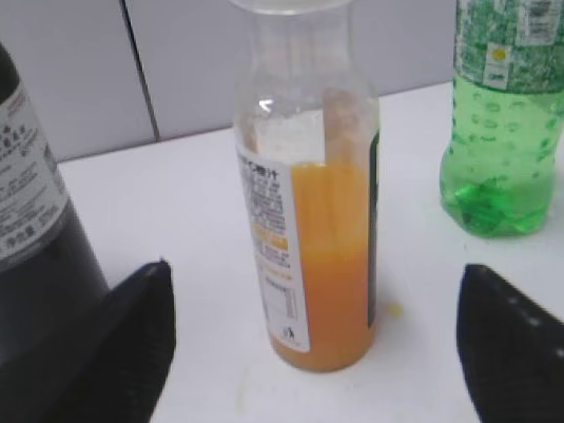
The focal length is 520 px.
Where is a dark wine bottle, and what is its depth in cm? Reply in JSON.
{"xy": [13, 230], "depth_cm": 18.5}
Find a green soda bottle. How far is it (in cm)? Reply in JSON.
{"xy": [519, 82], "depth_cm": 23.4}
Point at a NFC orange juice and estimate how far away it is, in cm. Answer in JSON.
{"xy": [309, 190], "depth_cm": 17.2}
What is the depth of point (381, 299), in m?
0.261
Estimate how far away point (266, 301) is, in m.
0.216
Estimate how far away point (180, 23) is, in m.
0.354
